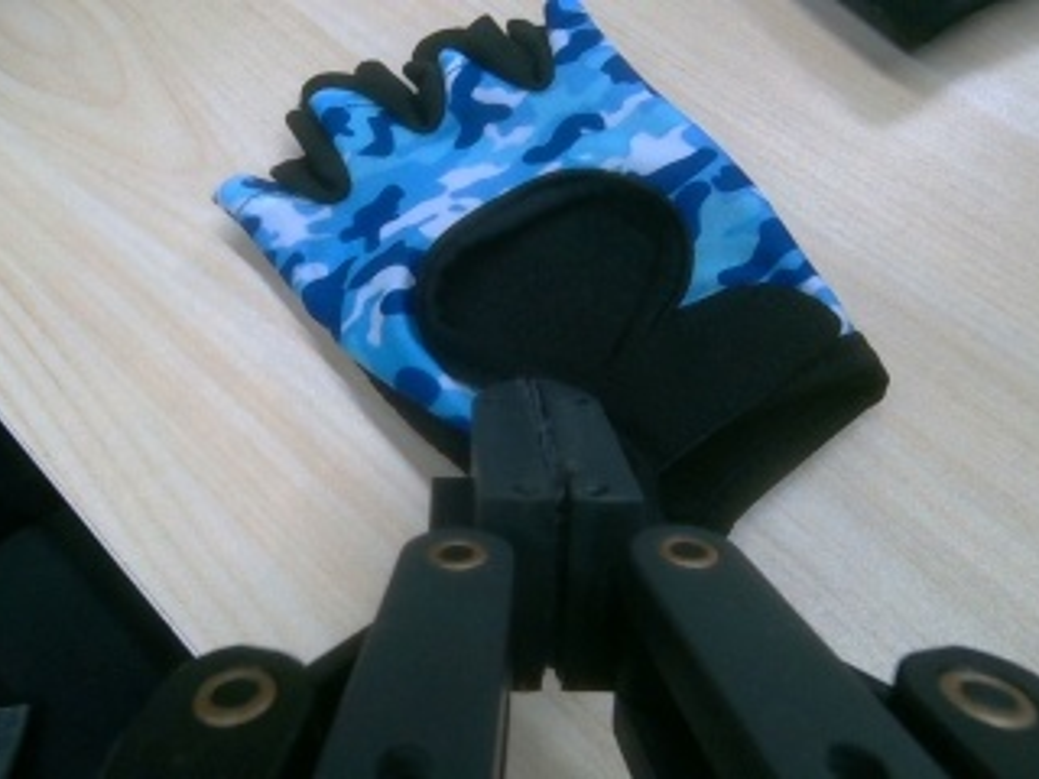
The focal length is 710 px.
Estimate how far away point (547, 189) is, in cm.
13.9
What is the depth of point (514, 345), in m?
0.119
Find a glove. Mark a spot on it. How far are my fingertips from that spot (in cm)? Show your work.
Where the fingertips would meet: at (518, 430), depth: about 11.2 cm
Glove: at (514, 228), depth: about 13.7 cm
Forward = object depth - fingertip depth = 13.7 - 11.2 = 2.5 cm
Right of the fingertips: about 0.1 cm
Down from the fingertips: about -3.8 cm
Straight-line distance = sqrt(forward^2 + right^2 + down^2) = sqrt(2.5^2 + 0.1^2 + (-3.8)^2) = 4.5 cm
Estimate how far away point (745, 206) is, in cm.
13.3
